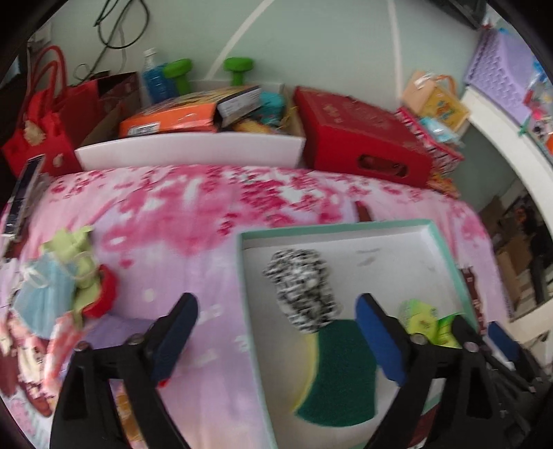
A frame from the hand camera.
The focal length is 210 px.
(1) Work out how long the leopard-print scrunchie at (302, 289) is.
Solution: 0.072 m
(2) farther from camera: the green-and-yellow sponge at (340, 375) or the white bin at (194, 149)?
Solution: the white bin
